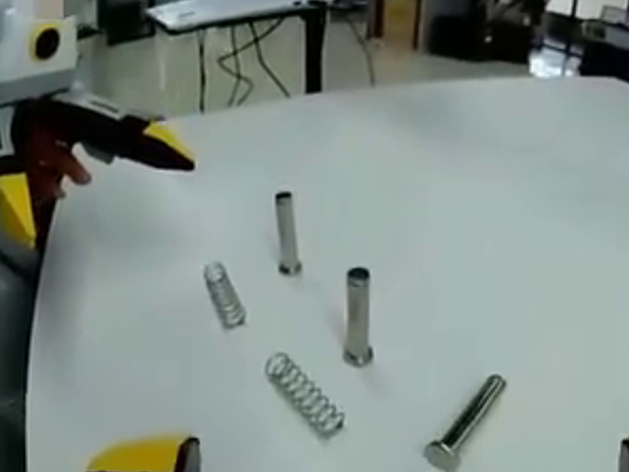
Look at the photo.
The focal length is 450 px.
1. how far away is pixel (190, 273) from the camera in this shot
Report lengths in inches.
12.8 in.
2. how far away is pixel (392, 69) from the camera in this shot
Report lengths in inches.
149.5 in.
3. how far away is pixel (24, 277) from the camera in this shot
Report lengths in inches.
12.6 in.
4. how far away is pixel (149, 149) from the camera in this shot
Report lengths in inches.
12.3 in.
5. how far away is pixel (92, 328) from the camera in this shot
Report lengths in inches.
11.0 in.
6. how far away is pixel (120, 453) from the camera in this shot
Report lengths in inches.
3.1 in.
